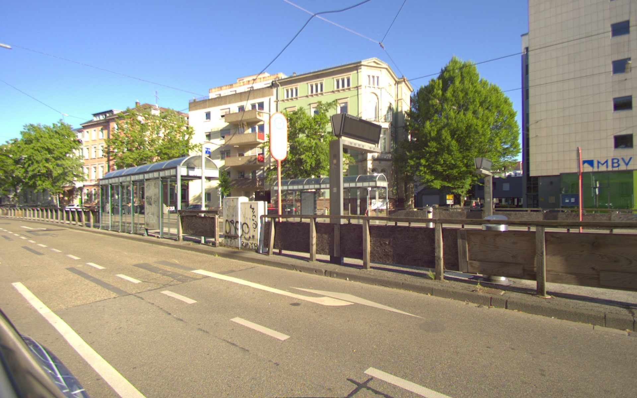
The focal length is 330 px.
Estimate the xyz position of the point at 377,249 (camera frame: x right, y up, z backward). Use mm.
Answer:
(1212, -951, -6309)

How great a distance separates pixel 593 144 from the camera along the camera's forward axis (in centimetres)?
3053

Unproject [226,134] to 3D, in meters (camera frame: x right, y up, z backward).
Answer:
(-11.74, 8.35, -44.55)

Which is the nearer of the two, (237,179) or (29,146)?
(237,179)

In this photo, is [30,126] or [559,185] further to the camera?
[30,126]

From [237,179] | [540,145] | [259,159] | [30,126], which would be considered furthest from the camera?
[30,126]

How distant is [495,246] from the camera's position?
5.00m

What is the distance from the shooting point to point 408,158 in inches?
1236

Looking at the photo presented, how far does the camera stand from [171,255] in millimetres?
9251

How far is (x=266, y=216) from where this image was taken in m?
8.51

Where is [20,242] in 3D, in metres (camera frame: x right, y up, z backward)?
(-11.77, -1.74, -13.28)

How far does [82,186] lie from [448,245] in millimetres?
71284

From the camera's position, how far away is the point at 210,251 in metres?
9.22

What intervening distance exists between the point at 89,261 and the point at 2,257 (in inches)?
130

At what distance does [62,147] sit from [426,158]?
56.2 m

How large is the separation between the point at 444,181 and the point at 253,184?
22.1 meters

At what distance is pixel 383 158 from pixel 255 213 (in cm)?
2768

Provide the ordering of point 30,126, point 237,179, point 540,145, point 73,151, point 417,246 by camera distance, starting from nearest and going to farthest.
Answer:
point 417,246
point 540,145
point 237,179
point 30,126
point 73,151

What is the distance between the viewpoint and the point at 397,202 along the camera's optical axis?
40128mm

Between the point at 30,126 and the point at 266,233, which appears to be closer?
the point at 266,233

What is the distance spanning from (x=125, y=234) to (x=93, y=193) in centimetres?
5468

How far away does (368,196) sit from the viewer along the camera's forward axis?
20.3 m

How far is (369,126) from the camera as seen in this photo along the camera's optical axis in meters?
7.88
